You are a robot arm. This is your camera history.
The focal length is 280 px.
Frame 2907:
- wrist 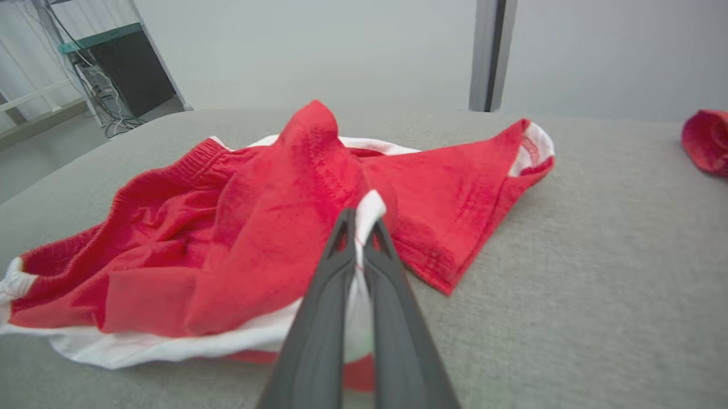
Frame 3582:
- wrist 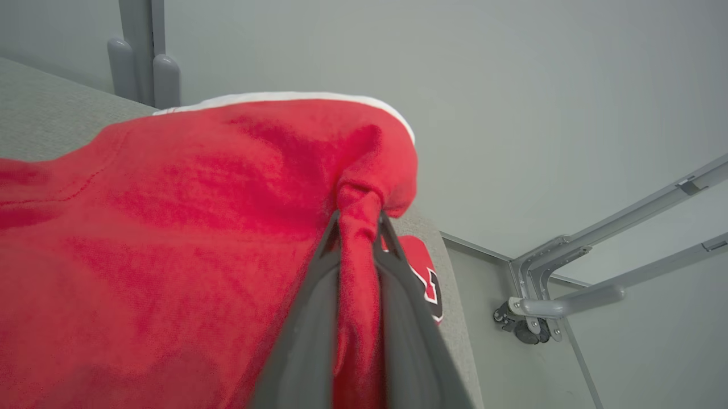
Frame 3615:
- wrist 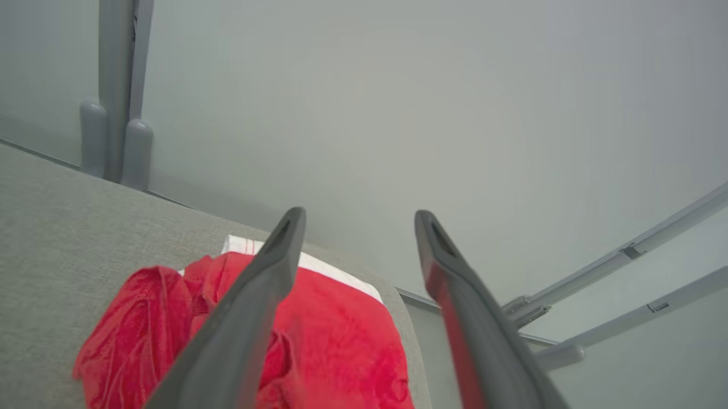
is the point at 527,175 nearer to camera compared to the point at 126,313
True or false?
false
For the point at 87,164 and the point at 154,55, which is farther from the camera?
the point at 87,164
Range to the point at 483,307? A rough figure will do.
7cm
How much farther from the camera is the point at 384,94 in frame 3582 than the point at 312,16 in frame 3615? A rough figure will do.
12cm
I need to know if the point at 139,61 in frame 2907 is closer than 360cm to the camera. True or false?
true
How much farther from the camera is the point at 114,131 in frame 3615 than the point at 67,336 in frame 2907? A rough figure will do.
31cm
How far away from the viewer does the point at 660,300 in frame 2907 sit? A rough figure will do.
13cm
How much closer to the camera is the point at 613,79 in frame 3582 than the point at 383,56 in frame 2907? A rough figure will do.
17cm
